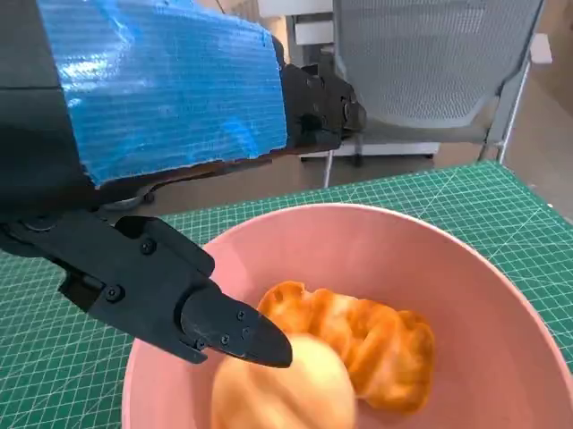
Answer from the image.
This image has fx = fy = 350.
what is the distance from camera to the spot at (x=348, y=345) minus the distance to the pale roll located at (x=277, y=392)
Give it in centimeters. No need to be exact.
4 cm.
I'd like the distance from the camera to the orange-brown pastry located at (x=367, y=339). Give it in centimeters. No need to be exact.
20 cm.
Say the depth of the bowl located at (x=502, y=313). Give it in centimeters. No need to be exact.
18 cm.
distance camera the spot at (x=175, y=401)
Give it in centimeters. No need to be exact.
17 cm.
Can you tell how far the spot at (x=488, y=172) is from the camera? Give it in centimeters. No need to be exact.
40 cm.
Determine whether the spot at (x=489, y=249) is located at a distance greater than 10 cm from the camera.
Yes.
What depth would a depth sensor at the camera report for the spot at (x=352, y=21)? Give it in centimeters. No need to be exact.
87 cm.
